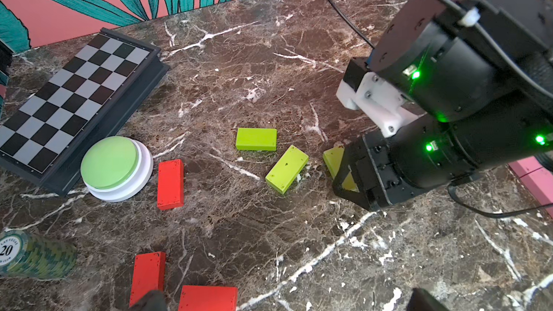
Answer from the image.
- Which way should the camera turn, right or left, for the green-topped button located at <110, 162> to leave the frame before whatever is at the centre of the current view does?
= right
- Should the gripper head right in the camera's view if it wants to get sideways closer to the green-topped button located at <110, 162>?
= no
- Laying a cloth over one half of the frame, left or right, which half leaves the red block located at <171, 184> uncovered?
= right
